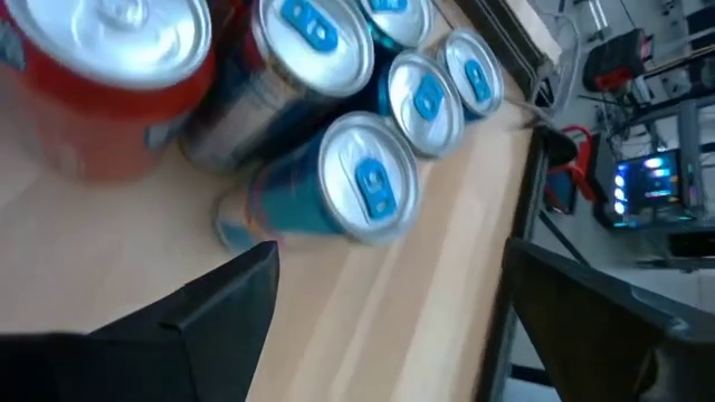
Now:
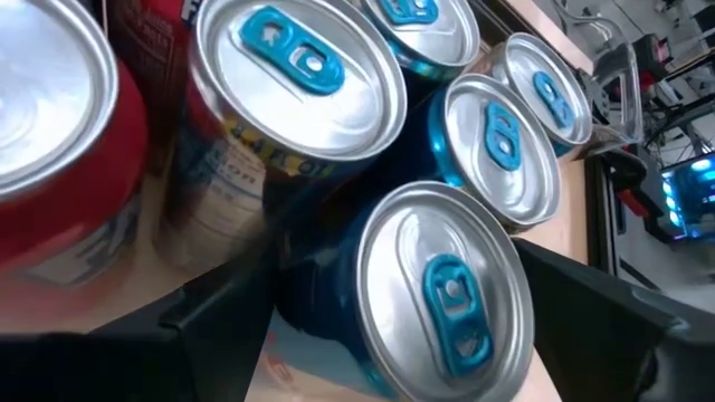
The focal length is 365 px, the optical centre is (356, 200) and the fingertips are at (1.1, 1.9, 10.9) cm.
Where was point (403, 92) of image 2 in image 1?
[372, 57]
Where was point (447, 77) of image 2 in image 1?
[404, 51]
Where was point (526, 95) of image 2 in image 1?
[455, 74]
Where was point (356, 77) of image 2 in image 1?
[345, 43]
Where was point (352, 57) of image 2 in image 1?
[344, 30]
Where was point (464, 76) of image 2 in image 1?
[412, 53]
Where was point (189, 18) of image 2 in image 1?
out of view
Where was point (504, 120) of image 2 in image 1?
[433, 87]
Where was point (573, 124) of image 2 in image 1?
[490, 101]
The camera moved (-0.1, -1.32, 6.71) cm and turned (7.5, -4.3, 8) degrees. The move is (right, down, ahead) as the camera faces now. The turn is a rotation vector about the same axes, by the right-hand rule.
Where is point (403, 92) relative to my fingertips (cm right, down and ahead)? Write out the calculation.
Match in image 1: (372, 57)
Lens distortion: small
With the camera's turn undone = (372, 57) rotated by (-7.5, 4.3, -8) degrees = (382, 106)
Shift in x = 382 - 403 = -21 px
Pixels from centre = 382 - 356 = 26 px
Depth = (focal length × move right - pixels from centre × move ahead) / shift = (365 × (-0.1) - 26 × 6.71) / (-21) = (-36.5 - 174.46) / (-21) = -210.96 / (-21) = 10.0 cm
Right of the camera = (x - centre x) × depth / focal length = (403 - 356) × 10.0 / 365 = 1.3 cm
Down from the camera = (y - centre y) × depth / focal length = (92 - 200) × 10.0 / 365 = -3.0 cm
Offset = (right, down, depth) - fingertips = (1.3, -3.0, 10.0) - (1.1, 1.9, 10.9) = (0.2, -4.9, -0.9) cm
Between the fingers? no
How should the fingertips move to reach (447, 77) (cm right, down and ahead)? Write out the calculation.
Match in image 1: (404, 51)
Lens distortion: small
With the camera's turn undone = (404, 51) rotated by (-7.5, 4.3, -8) degrees = (412, 96)
Shift in x = 412 - 447 = -35 px
Pixels from centre = 412 - 356 = 56 px
Depth = (focal length × move right - pixels from centre × move ahead) / shift = (365 × (-0.1) - 56 × 6.71) / (-35) = (-36.5 - 375.76) / (-35) = -412.26 / (-35) = 11.8 cm
Right of the camera = (x - centre x) × depth / focal length = (447 - 356) × 11.8 / 365 = 2.9 cm
Down from the camera = (y - centre y) × depth / focal length = (77 - 200) × 11.8 / 365 = -4.0 cm
Offset = (right, down, depth) - fingertips = (2.9, -4.0, 11.8) - (1.1, 1.9, 10.9) = (1.8, -5.9, 0.9) cm
Between the fingers? no
